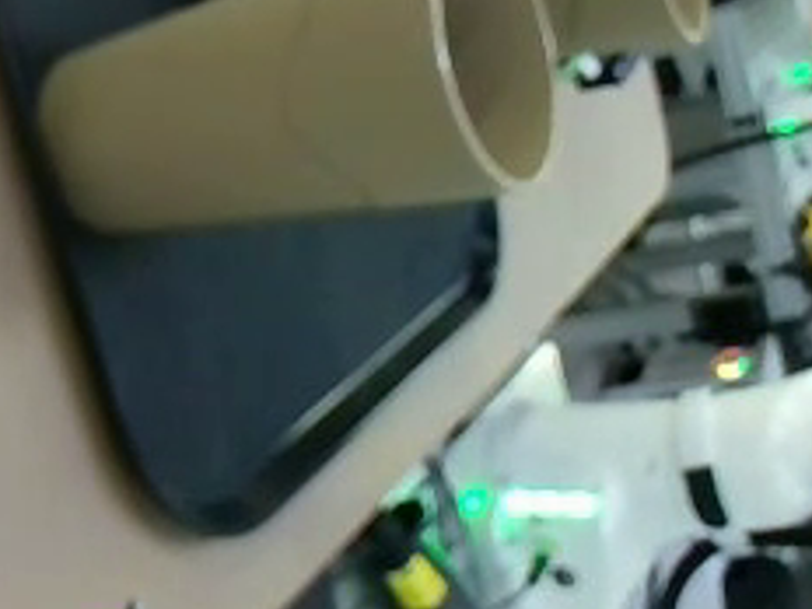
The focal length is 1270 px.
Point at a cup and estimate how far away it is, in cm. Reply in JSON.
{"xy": [376, 75], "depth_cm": 34.5}
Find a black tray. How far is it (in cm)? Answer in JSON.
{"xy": [243, 344], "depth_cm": 50.0}
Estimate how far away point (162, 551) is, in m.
0.441
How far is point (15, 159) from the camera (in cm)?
41.2
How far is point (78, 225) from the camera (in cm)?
42.9
